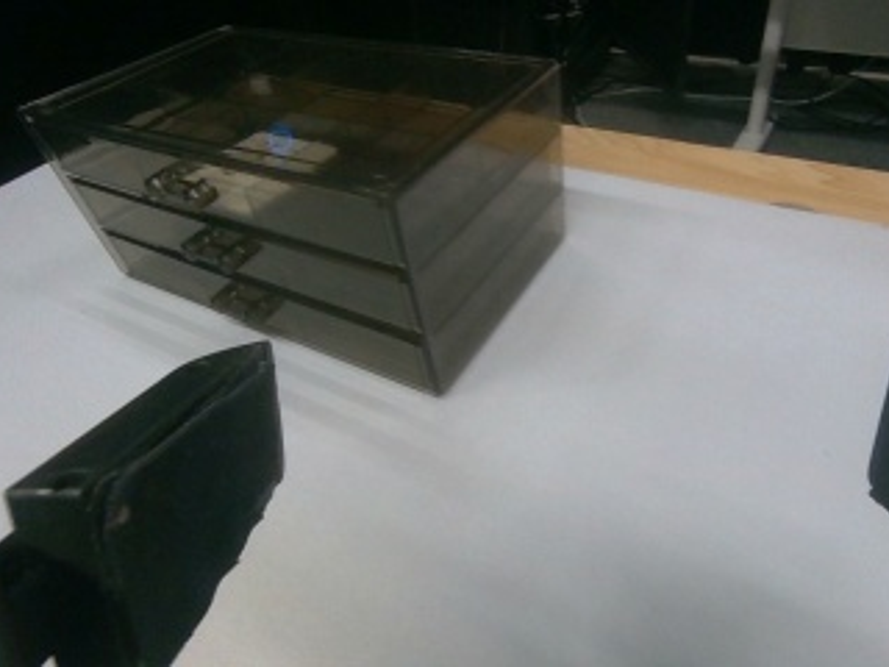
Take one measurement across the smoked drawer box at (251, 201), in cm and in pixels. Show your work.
True span: about 26.6 cm
Edges: (66, 183), (563, 233)
Apparent span = sqrt((563 - 66)^2 + (233 - 183)^2) = 500 px
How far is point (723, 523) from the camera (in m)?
0.220
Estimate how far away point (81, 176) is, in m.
0.307
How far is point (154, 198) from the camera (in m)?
0.284
